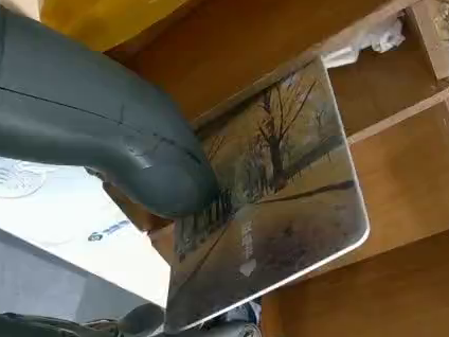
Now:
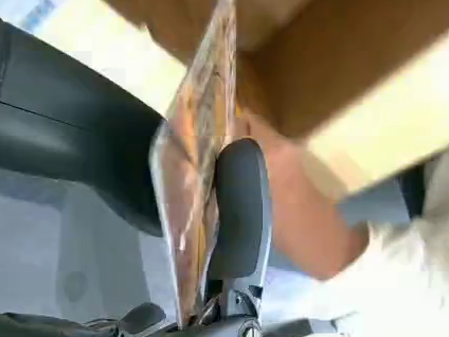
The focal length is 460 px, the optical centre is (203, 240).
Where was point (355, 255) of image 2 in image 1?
out of view
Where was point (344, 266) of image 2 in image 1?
out of view
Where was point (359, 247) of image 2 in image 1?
out of view
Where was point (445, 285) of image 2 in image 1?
out of view
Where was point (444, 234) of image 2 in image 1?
out of view
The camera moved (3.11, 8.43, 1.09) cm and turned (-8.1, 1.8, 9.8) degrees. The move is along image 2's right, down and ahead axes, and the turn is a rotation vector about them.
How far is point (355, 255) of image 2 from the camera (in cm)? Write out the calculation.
In image 1: out of view, so can't triangulate
Depth by eye: about 65.1 cm
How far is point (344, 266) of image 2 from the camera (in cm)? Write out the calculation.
In image 1: out of view, so can't triangulate
Depth by eye: about 64.2 cm
